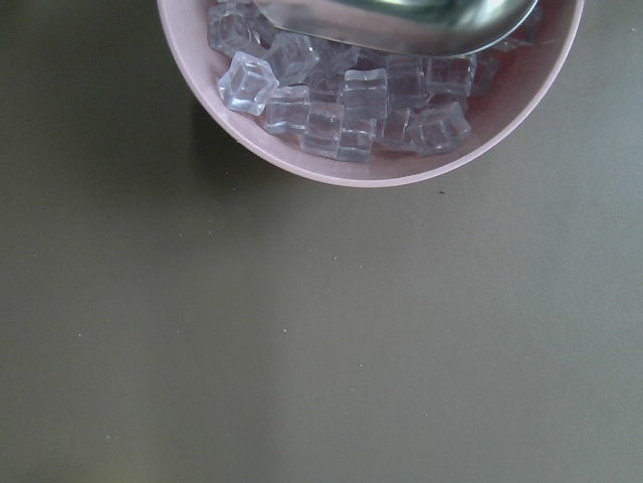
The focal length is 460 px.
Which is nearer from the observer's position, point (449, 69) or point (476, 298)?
point (449, 69)

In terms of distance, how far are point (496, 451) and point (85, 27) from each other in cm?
41.4

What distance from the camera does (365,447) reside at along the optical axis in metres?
0.338

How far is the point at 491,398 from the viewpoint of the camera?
33.4 cm

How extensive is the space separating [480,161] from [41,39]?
0.311 metres

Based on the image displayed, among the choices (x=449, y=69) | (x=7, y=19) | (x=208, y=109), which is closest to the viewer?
(x=208, y=109)

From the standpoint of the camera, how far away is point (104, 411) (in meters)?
0.338

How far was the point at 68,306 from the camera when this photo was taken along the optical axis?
0.332 m

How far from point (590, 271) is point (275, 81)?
0.249 m

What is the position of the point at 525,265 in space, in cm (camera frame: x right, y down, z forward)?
(14.2, 1.8, 32.5)

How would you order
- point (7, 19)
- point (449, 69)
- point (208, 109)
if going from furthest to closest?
point (7, 19)
point (449, 69)
point (208, 109)

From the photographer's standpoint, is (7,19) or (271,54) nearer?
(271,54)

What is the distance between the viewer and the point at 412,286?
1.074ft

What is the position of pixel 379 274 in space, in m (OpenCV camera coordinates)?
(0.040, 0.024, 0.327)

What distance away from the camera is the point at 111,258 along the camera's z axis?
32.8cm

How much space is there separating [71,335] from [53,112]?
0.516 feet

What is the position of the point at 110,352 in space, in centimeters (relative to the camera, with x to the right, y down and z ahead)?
(-15.3, 8.1, 33.4)

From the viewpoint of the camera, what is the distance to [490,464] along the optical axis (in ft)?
1.109

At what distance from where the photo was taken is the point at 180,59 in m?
0.219

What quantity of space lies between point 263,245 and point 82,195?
13.1 centimetres

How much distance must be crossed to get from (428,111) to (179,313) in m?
0.216

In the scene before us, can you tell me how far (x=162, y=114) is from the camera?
31.8 centimetres

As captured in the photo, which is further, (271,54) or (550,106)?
(550,106)
